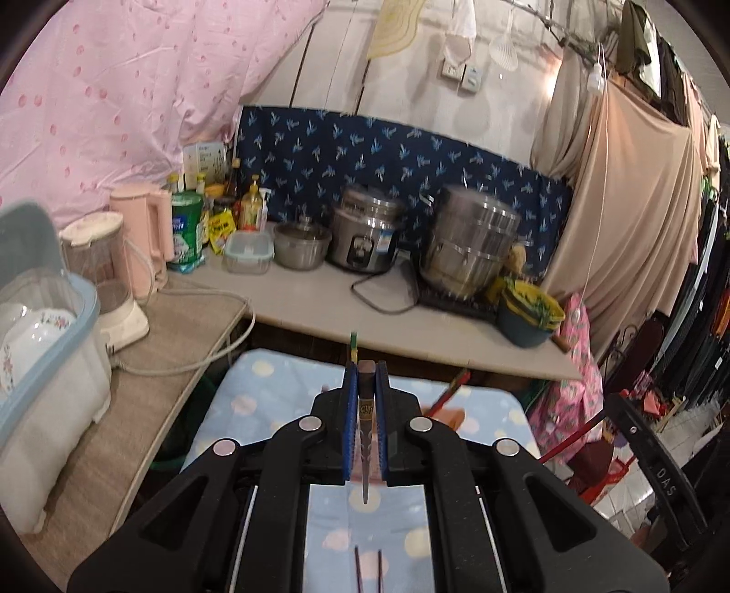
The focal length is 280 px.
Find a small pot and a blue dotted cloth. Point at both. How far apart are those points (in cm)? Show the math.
Small pot: pixel (300, 243), depth: about 81.3 cm
Blue dotted cloth: pixel (267, 390), depth: about 50.0 cm
Offset in the image plane: about 33.9 cm
Depth offset = 81.3 - 50.0 = 31.3 cm
Total distance = sqrt(offset in the image plane^2 + depth offset^2) = sqrt(33.9^2 + 31.3^2) = 46.1 cm
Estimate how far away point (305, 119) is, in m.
0.920
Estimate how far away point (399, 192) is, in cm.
105.1
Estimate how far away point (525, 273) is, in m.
0.973
